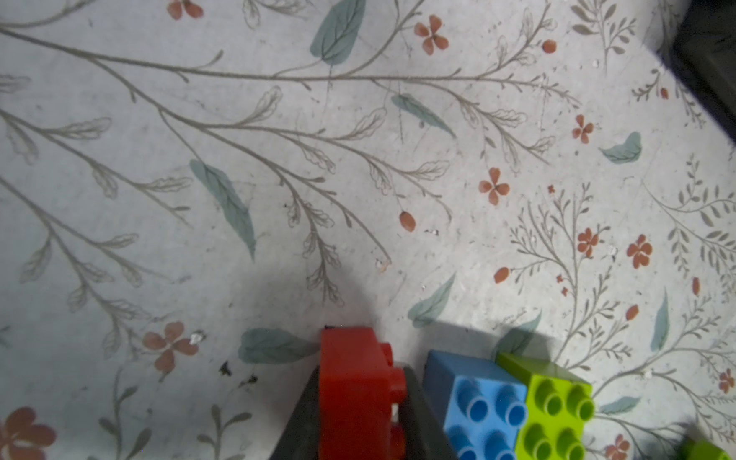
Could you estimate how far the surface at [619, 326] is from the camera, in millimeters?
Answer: Approximately 147 millimeters.
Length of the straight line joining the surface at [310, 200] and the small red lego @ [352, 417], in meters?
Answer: Roughly 0.063 meters.
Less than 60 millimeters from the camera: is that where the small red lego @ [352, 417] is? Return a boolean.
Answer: false
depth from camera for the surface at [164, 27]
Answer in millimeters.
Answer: 85 millimeters, roughly.
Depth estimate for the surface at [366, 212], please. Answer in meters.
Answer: 0.106 meters, roughly.
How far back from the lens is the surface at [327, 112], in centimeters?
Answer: I'd estimate 10.0 centimeters.
